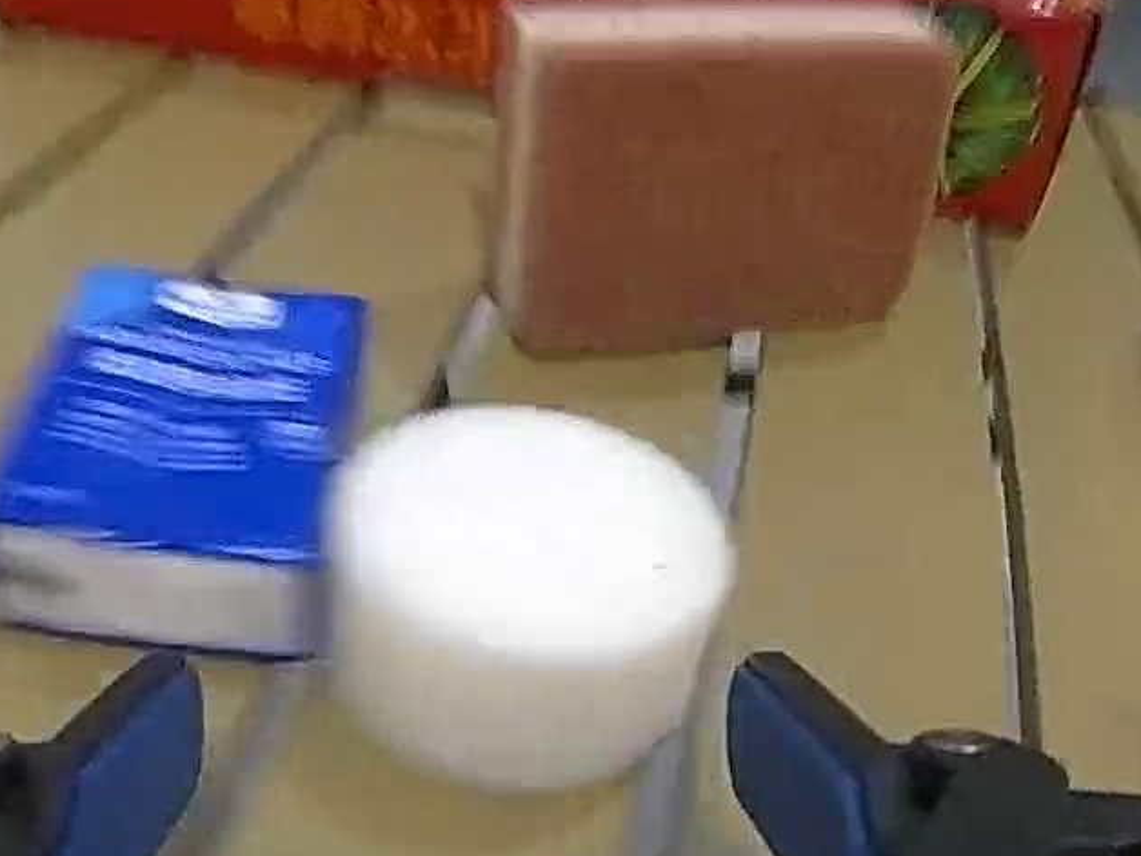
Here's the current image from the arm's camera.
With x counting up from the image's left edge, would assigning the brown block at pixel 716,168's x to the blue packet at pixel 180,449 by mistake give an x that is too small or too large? Too large
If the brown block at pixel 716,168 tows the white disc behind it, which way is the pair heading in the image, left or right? Right
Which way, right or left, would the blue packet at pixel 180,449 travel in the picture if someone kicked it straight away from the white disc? Left
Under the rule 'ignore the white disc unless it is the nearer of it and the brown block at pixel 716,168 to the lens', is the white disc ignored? No
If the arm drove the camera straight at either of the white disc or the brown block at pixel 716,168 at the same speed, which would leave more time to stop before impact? The brown block
